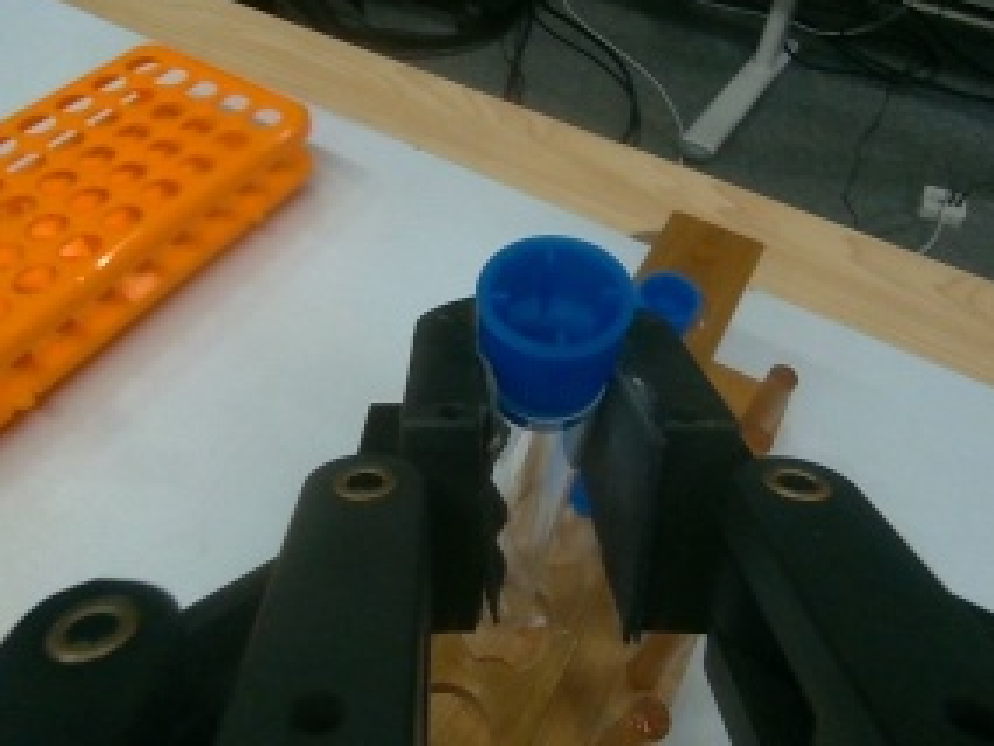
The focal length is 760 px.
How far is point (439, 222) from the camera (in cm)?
40.1
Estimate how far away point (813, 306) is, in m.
0.391
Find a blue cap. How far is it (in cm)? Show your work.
Pixel: (558, 299)
Edge pixels: (556, 236), (556, 422)
Span in pixels = 422 - 236 = 186 px
True span ≈ 2.1 cm
Depth = focal length × true span / span in pixels = 760 × 2.1 / 186 = 8.6 cm
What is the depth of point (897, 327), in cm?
38.3
